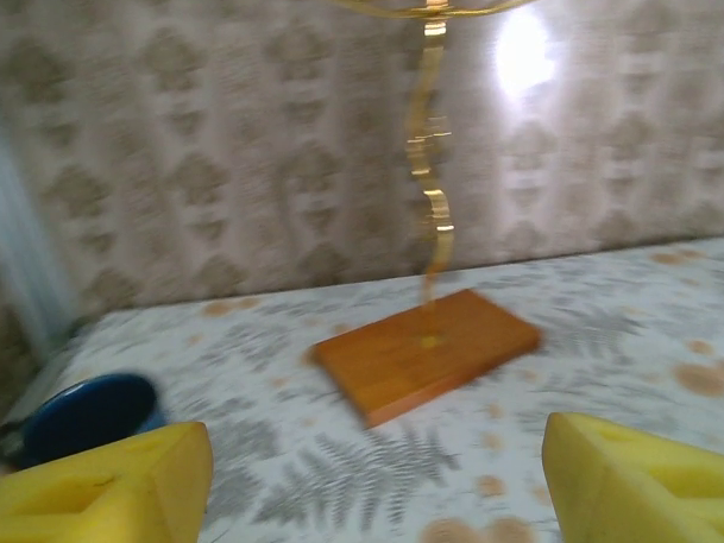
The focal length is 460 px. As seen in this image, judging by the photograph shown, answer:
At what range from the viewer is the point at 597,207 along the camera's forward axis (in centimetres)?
65.1

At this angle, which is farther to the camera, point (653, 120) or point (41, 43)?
point (653, 120)

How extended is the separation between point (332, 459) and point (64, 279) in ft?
1.491

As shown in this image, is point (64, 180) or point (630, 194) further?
point (630, 194)

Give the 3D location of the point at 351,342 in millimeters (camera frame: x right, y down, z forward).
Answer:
(-11, 74, 482)

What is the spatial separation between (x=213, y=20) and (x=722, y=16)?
607 mm

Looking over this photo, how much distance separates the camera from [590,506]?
75 mm

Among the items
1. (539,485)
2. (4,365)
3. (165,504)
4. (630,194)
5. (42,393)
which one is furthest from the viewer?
(630,194)

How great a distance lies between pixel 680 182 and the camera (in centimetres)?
64.9

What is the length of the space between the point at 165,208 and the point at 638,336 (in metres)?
0.569

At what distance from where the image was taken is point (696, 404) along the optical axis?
393 mm

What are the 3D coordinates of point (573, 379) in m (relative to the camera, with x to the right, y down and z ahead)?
(0.200, 0.102, 0.433)

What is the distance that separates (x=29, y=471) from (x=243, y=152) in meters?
0.529

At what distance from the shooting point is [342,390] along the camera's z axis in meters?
0.429

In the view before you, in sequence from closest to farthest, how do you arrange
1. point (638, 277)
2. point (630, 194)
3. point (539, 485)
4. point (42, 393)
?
point (539, 485)
point (42, 393)
point (638, 277)
point (630, 194)

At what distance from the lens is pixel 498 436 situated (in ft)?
1.247

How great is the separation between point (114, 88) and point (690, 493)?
60.3cm

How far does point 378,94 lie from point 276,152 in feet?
0.466

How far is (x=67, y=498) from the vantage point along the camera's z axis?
74 mm

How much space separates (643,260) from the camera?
634mm

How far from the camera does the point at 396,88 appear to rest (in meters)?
0.551

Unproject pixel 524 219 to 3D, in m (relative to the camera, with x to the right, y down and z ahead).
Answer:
(0.228, -0.073, 0.645)

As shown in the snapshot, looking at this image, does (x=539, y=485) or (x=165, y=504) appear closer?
(x=165, y=504)
